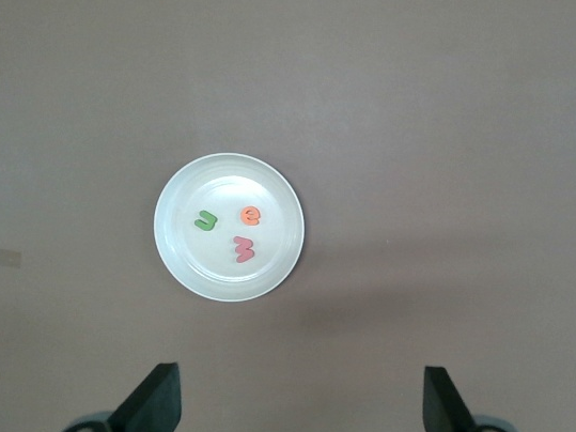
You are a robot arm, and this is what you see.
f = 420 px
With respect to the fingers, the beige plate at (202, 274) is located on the left.
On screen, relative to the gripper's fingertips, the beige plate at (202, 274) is higher.
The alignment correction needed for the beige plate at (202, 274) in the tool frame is 6.5 in to the left and 2.2 in down.
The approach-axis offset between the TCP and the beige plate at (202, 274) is 15.9 in.
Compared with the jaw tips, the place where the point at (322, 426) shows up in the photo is lower.
